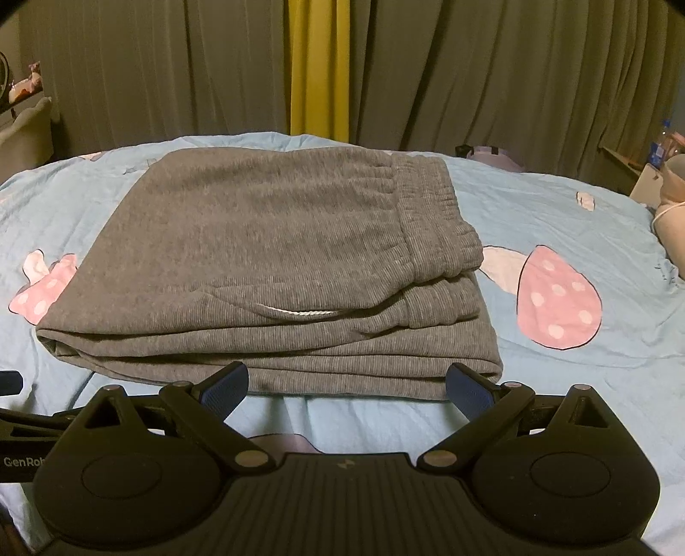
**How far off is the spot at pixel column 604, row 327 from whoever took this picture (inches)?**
8.7 inches

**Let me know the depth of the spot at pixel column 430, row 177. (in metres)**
0.242 metres

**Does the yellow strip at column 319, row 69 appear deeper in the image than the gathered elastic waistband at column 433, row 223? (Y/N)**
Y

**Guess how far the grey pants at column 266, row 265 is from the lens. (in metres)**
0.216 metres

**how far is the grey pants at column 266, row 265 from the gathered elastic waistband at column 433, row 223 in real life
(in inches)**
4.7 inches

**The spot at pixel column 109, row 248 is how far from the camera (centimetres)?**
23.3 centimetres

